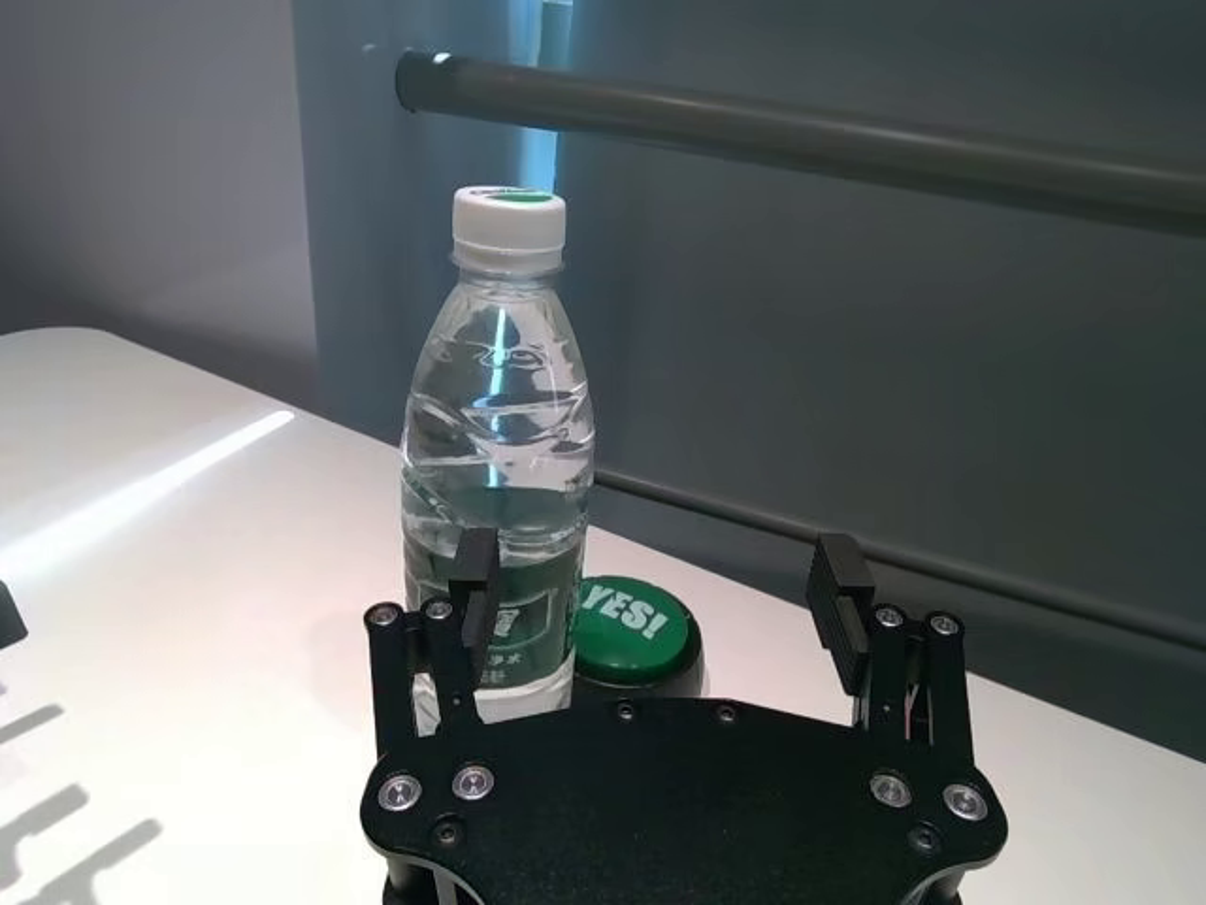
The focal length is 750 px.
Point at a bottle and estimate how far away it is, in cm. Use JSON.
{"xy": [500, 419], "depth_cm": 21.5}
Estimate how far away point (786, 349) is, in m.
0.867
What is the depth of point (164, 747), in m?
0.299
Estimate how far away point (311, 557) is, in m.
0.416
